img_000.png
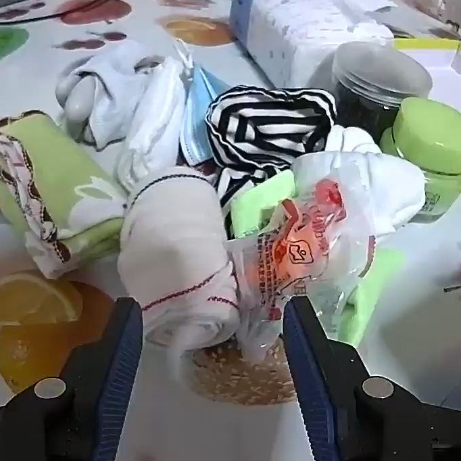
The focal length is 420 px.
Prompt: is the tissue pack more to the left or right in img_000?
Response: right

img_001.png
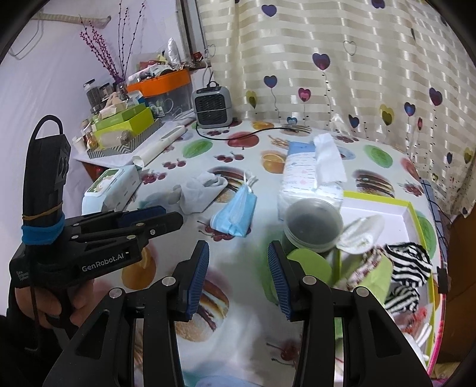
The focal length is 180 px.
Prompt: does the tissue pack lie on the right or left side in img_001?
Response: right

